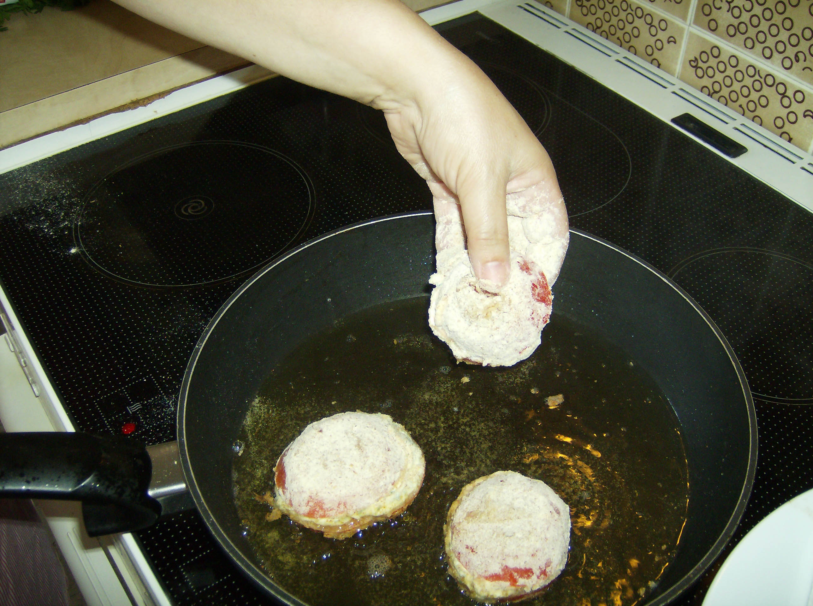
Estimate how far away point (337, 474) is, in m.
0.44
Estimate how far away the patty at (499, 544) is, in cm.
42.3
